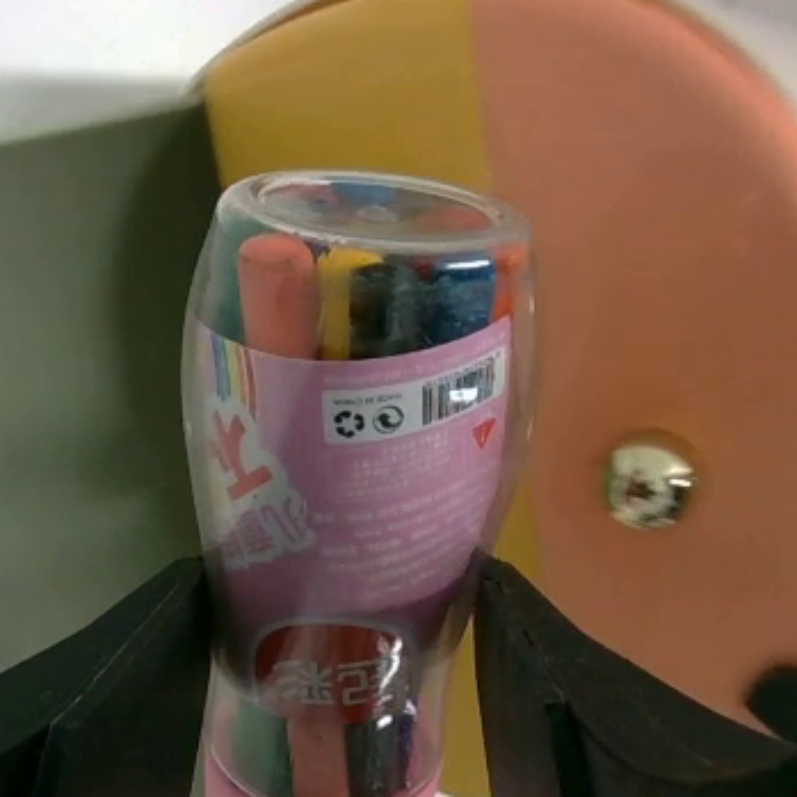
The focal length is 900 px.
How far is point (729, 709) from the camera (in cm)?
20.9
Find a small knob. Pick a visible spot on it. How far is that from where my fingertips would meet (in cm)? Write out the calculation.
Where the fingertips would meet: at (335, 580), depth ≈ 14.9 cm
Small knob: at (649, 480), depth ≈ 19.1 cm
Ahead = object depth - fingertip depth = 19.1 - 14.9 = 4.2 cm
Right of the fingertips ≈ 6.5 cm
Down from the fingertips ≈ -1.6 cm
Total distance = sqrt(ahead^2 + right^2 + down^2) = sqrt(4.2^2 + 6.5^2 + (-1.6)^2) = 7.9 cm
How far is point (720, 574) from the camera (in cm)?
19.8
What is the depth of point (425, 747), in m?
0.145
